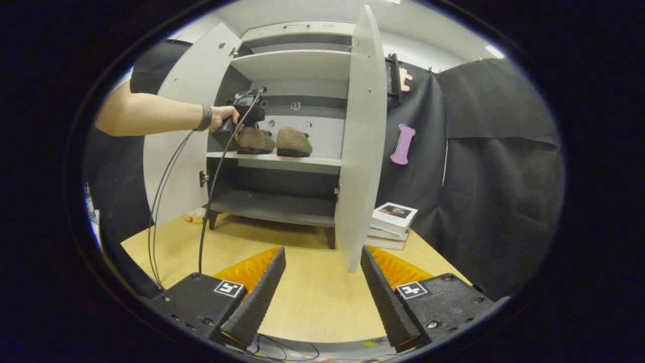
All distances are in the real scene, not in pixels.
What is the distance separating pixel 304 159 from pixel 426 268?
0.55 metres

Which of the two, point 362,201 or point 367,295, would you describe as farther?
point 367,295

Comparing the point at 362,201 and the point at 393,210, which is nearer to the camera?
the point at 362,201

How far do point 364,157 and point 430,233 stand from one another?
3.918ft

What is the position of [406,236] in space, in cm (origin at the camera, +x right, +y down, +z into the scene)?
(29.1, 20.2, 48.6)

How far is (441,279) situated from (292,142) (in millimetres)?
397

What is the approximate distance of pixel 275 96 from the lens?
25.34 inches

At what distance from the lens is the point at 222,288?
5.9cm

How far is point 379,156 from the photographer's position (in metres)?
0.21

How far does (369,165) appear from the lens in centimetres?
21.9

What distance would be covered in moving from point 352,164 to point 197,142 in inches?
18.75

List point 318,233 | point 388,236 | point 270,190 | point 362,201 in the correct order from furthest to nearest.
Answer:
point 270,190
point 318,233
point 388,236
point 362,201

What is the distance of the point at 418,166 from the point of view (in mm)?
933

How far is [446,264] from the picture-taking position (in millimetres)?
368

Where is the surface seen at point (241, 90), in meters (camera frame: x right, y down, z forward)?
(-0.384, -0.502, 0.555)

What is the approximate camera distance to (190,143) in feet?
1.13

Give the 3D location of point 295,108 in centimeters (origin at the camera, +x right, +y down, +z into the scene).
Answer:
(-13.1, -40.3, 66.3)

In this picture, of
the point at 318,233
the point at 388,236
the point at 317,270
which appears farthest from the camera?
the point at 318,233

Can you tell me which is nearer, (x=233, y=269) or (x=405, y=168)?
(x=233, y=269)

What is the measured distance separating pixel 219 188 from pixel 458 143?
1.35 meters

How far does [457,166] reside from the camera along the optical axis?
30.31 inches

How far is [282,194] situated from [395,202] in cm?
74.8

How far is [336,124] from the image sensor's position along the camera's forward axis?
2.234 ft
